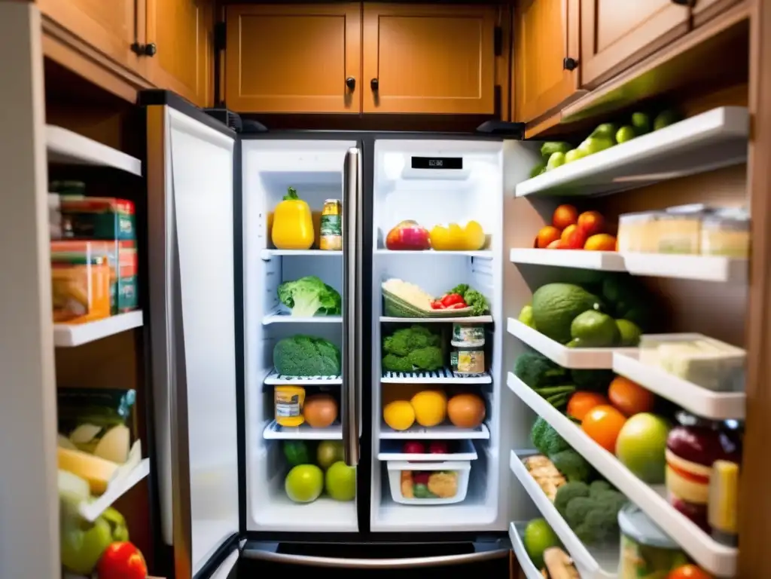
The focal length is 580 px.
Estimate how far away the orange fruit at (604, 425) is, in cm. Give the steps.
Edge pixels: (585, 414), (618, 436)
True size ≈ 8.7 cm
Apparent size = √((618 − 585)² + (436 − 414)²) = 40 px
Depth = focal length × true size ÷ apparent size = 580 × 8.7 ÷ 40 = 126.2 cm
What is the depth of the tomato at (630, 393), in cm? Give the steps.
Edge pixels: (608, 386), (651, 410)
True size ≈ 11.1 cm
Apparent size = √((651 − 608)² + (410 − 386)²) = 49 px
Depth = focal length × true size ÷ apparent size = 580 × 11.1 ÷ 49 = 131.4 cm
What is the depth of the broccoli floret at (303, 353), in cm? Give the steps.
Edge pixels: (272, 356), (340, 356)
True size ≈ 23.6 cm
Apparent size = 340 − 272 = 68 px
Depth = focal length × true size ÷ apparent size = 580 × 23.6 ÷ 68 = 201.3 cm
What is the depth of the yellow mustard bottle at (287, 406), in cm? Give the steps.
Edge pixels: (289, 385), (289, 427)
True size ≈ 14.5 cm
Apparent size = 427 − 385 = 42 px
Depth = focal length × true size ÷ apparent size = 580 × 14.5 ÷ 42 = 200.2 cm
